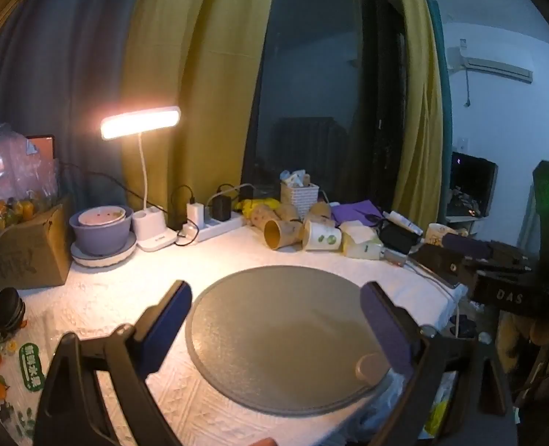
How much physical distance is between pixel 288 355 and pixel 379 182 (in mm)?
1152

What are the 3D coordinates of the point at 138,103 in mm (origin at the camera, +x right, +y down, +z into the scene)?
(-303, -266, 382)

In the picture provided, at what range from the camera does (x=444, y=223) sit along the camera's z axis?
1006 mm

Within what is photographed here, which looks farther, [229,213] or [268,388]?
[229,213]

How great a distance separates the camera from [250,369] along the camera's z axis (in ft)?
0.752

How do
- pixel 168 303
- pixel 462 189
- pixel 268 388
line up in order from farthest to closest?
pixel 462 189 > pixel 268 388 > pixel 168 303

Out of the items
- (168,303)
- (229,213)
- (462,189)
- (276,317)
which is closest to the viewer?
(168,303)

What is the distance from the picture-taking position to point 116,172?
43.6 cm

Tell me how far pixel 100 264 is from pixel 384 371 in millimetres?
518

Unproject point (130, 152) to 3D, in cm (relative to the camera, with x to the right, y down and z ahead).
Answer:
(-33.2, -16.4, 42.7)

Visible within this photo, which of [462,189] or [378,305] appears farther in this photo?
[462,189]

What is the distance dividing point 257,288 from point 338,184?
963mm

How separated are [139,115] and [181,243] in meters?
0.324

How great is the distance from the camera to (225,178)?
632mm

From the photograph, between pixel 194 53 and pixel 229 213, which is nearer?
pixel 194 53

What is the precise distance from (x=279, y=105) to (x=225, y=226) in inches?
19.26

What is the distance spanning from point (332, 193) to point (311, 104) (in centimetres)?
50.5

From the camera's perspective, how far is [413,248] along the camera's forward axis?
0.560m

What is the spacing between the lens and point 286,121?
80.3 centimetres

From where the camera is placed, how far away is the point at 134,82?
1.160ft

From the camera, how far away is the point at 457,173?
1382mm

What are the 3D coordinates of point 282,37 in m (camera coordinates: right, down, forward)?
(0.033, -0.708, 0.647)

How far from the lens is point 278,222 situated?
1.731ft
